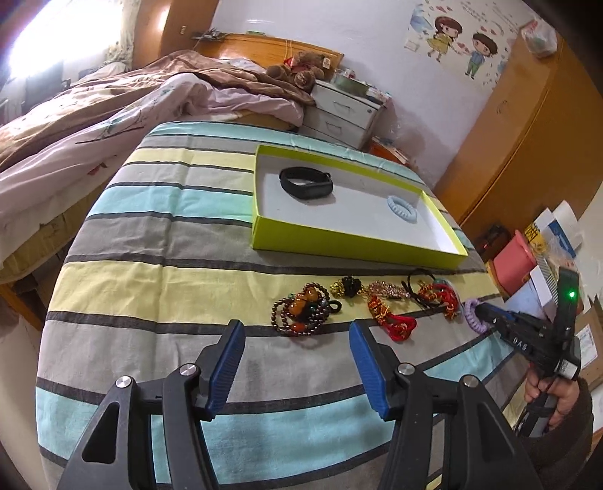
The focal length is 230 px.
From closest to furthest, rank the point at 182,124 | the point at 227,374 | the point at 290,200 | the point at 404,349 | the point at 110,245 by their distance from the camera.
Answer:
the point at 227,374 < the point at 110,245 < the point at 404,349 < the point at 290,200 < the point at 182,124

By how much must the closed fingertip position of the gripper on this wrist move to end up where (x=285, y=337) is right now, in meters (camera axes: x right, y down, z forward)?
(-0.009, 0.015, 0.020)

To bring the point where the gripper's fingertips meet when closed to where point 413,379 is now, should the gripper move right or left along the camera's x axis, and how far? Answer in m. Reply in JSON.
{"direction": "right", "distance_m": 0.041}

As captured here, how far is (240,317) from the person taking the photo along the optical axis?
0.149 m

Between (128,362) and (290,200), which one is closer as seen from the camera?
(128,362)

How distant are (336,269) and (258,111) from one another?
95.2 cm

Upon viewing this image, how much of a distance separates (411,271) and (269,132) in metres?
0.324

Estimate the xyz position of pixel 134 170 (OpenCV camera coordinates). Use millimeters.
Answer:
(-193, -109, 205)

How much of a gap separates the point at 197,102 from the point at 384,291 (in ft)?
2.714

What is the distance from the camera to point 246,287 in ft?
0.541

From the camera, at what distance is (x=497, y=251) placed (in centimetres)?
80.3

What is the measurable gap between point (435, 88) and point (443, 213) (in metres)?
1.452

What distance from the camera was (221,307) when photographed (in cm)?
14.9

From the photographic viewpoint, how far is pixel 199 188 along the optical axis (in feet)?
0.718

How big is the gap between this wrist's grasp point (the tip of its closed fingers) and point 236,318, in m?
0.045

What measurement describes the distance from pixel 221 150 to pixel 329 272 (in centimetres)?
22.9

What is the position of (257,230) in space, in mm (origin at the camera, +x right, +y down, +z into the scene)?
(-32, -25, 176)

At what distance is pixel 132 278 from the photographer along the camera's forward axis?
0.433ft

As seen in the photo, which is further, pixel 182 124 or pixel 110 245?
pixel 182 124

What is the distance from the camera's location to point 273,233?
0.586 feet

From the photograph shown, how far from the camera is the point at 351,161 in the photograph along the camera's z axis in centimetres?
39.3

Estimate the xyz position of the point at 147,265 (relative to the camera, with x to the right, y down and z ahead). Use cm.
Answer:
(-11.0, 0.1, 14.3)

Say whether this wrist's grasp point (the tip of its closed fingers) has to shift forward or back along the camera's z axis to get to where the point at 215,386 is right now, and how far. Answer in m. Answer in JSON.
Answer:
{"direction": "back", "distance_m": 0.062}

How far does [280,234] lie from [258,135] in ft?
0.860

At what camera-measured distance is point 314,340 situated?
0.156 m

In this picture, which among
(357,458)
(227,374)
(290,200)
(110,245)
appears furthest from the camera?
(290,200)

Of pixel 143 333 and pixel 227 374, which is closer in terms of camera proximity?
pixel 227 374
